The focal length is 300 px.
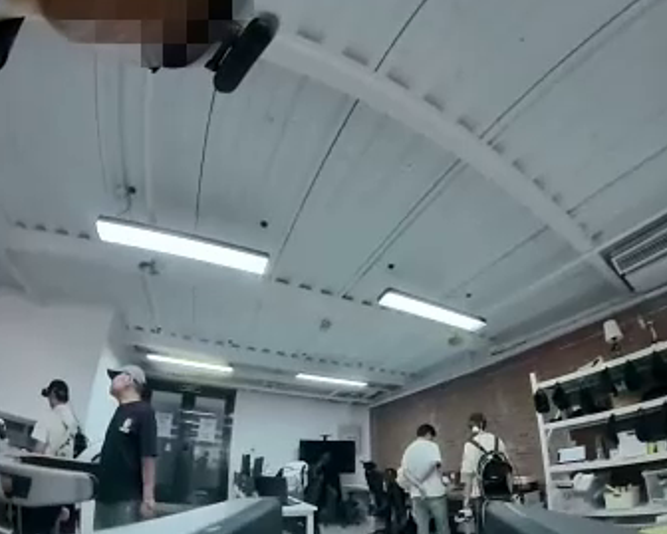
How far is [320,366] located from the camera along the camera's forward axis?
4.960 m

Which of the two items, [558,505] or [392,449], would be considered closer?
[558,505]

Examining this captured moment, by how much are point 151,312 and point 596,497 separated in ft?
17.470

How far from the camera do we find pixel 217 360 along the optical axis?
15.083 feet

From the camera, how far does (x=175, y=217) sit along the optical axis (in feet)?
7.976

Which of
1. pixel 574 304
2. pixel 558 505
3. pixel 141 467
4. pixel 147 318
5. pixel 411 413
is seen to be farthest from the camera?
pixel 411 413

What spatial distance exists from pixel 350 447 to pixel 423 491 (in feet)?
10.254

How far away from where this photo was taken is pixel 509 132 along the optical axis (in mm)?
1684

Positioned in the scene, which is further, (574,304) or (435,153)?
(574,304)

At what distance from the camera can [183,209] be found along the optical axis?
7.763 ft

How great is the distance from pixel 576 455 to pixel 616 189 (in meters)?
2.439

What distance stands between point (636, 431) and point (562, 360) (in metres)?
1.444

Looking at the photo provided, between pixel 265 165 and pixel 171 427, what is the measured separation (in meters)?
5.062

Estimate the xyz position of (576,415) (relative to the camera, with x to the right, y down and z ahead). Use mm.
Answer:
(2303, 1286, 2033)

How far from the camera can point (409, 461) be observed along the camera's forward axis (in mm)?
2654

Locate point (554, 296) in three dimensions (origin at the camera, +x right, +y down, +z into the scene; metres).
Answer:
(2.551, 0.217, 2.954)

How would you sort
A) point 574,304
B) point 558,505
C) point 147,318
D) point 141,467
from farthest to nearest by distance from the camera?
point 147,318
point 574,304
point 558,505
point 141,467

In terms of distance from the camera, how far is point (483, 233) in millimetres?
2375

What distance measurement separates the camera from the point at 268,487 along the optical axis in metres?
2.378

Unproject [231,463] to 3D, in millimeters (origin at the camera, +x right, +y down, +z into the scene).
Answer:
(-2001, 3436, 4630)

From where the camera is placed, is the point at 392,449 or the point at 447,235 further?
the point at 392,449

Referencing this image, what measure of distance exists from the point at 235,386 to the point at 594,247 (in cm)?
590.1

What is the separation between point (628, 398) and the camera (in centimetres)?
160.9
